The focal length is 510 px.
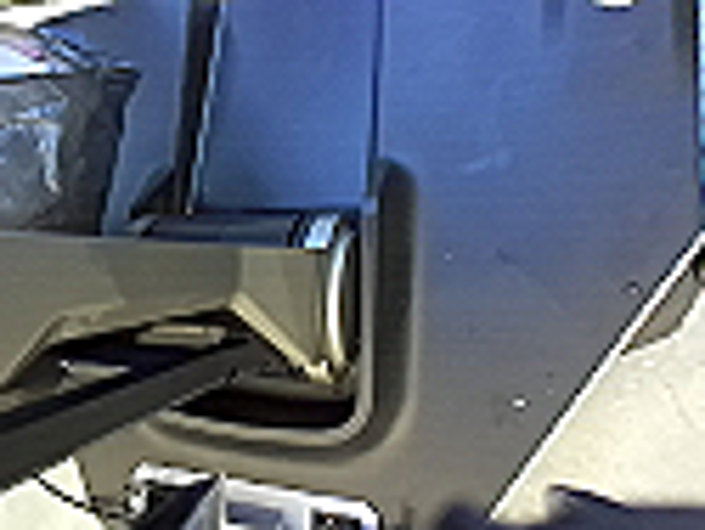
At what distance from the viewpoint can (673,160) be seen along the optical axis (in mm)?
390

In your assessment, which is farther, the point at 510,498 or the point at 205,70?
the point at 205,70

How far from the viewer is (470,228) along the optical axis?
1.324 feet

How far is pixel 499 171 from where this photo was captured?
40.8 cm

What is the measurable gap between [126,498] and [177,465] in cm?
5.9

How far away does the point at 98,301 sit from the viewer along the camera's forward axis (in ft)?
0.53

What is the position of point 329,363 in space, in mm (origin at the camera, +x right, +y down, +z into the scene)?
(-17, 71, 368)

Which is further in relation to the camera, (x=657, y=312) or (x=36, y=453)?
(x=657, y=312)

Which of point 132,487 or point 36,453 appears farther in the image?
point 132,487

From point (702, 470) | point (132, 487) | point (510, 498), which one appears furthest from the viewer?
point (702, 470)

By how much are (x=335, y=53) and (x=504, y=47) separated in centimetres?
14.3

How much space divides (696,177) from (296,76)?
328 mm

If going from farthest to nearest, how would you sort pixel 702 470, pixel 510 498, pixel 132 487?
pixel 702 470, pixel 132 487, pixel 510 498

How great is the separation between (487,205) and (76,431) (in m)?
0.33

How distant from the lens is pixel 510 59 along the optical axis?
1.369 feet

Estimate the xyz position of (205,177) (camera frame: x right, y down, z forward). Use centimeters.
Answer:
(-14.0, -8.4, 47.6)

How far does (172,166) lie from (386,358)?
0.859 ft

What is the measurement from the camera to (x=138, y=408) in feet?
0.61

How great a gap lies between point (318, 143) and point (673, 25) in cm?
28.2

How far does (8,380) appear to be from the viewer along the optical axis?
13.7cm

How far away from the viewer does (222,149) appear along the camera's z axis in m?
0.47

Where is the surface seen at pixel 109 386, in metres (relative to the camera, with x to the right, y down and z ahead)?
(-0.088, 0.044, 0.178)

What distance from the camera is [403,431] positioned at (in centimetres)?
39.6
